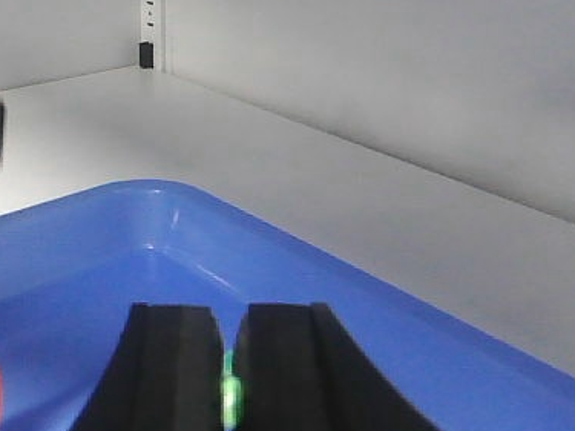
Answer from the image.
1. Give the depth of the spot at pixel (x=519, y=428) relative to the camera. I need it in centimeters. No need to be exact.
Roughly 27 cm.
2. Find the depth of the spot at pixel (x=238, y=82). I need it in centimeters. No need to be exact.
About 62 cm.
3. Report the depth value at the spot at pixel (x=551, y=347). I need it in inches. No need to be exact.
About 14 in from the camera.
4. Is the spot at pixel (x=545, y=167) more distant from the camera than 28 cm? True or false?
true
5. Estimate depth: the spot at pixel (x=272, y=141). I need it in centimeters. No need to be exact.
Approximately 56 cm.
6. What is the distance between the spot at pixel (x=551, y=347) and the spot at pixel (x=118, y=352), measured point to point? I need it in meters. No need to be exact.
Roughly 0.28 m in a straight line.
